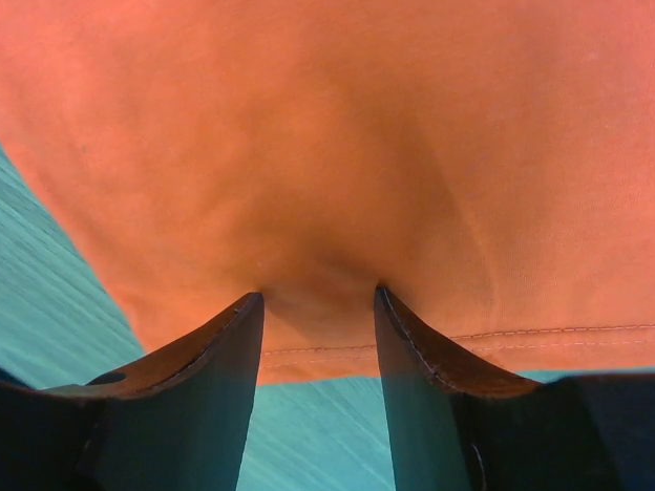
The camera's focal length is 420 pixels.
Estimate depth: the surface at column 490, row 359. Answer in inches. Looks like 6.1in.
I'd like to know the distance between the surface at column 490, row 359 and the surface at column 217, row 63. Answer in inches. Somewhere around 5.4in.
Depth to the surface at column 26, row 184, please. Answer in inches. Roughly 5.4in.
Which is further off, the surface at column 458, row 451 or the surface at column 409, row 391? The surface at column 409, row 391.
Please tell me the depth of the surface at column 217, row 63 as seen from the camera. Answer in inches. Approximately 4.4in.
